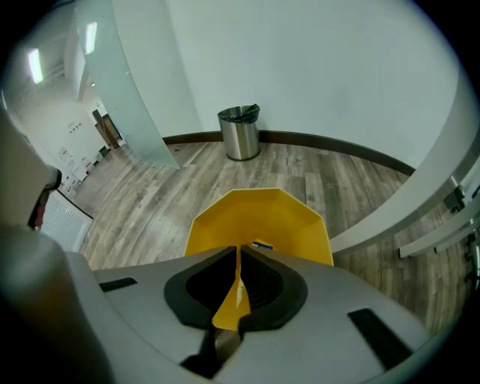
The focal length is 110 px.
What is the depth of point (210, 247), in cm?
22.2
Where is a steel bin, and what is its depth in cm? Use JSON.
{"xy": [241, 132], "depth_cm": 59.5}
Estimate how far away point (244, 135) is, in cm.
61.1
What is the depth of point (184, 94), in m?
0.692
